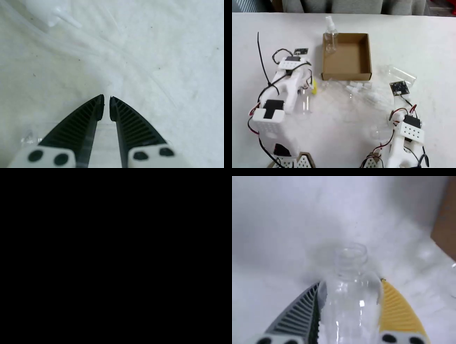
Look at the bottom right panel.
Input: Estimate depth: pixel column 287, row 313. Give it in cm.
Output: ~10.5 centimetres
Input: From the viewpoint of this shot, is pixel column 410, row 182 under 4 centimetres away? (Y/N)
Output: N
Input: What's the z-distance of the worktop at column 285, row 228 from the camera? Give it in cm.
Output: ~10.3 centimetres
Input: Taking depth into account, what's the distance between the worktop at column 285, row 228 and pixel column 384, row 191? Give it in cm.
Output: ~6.5 centimetres
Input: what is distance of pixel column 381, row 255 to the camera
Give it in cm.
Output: ~11.2 centimetres
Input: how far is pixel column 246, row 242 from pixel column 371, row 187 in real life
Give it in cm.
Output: ~8.9 centimetres
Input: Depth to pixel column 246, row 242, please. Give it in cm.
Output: ~10.8 centimetres
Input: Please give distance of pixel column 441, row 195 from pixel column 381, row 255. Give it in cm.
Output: ~5.0 centimetres
